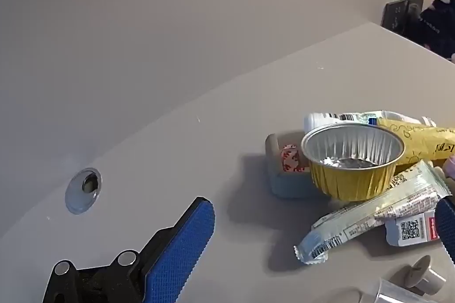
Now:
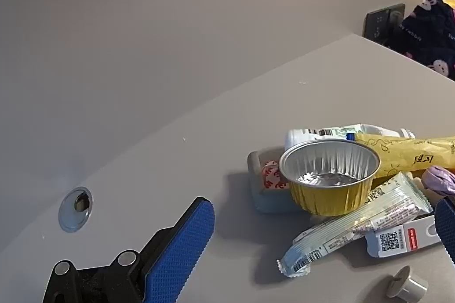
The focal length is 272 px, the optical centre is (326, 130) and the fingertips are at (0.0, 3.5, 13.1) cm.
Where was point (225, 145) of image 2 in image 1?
[240, 128]
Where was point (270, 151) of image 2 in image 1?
[288, 134]
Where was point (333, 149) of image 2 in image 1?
[354, 133]
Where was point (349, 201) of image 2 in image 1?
[372, 186]
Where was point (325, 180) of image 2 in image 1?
[347, 164]
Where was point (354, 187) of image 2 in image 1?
[378, 171]
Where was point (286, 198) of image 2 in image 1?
[306, 182]
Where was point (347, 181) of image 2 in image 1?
[368, 165]
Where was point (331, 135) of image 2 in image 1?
[352, 120]
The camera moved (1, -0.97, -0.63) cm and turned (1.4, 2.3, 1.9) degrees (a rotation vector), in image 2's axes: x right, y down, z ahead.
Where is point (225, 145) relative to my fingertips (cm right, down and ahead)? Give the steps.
Match in image 1: (240, 128)
Lens distortion: small
Without the rotation = (240, 128) rotated by (-1.4, -2.3, -1.9) degrees = (228, 138)
Parallax in y = 138 - 145 = -7 px, too small to triangulate
Depth ≈ 31.3 cm
Right of the camera ≈ -12.2 cm
Down from the camera ≈ 1.8 cm
From the fingertips = (right, down, depth) - fingertips = (-12.2, 1.8, 31.3) - (0.0, 3.5, 13.1) = (-12.2, -1.7, 18.2) cm
Between the fingers? no
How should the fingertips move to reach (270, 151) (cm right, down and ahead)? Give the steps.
Match in image 1: (288, 134)
Lens distortion: small
Without the rotation = (288, 134) rotated by (-1.4, -2.3, -1.9) degrees = (277, 142)
Parallax in y = 142 - 151 = -9 px, too small to triangulate
Depth ≈ 27.8 cm
Right of the camera = (x - centre x) · depth / focal length = (270 - 326) · 27.8 / 272 = -5.7 cm
Down from the camera = (y - centre y) · depth / focal length = (151 - 130) · 27.8 / 272 = 2.1 cm
From the fingertips = (right, down, depth) - fingertips = (-5.7, 2.1, 27.8) - (0.0, 3.5, 13.1) = (-5.7, -1.4, 14.7) cm
Between the fingers? no
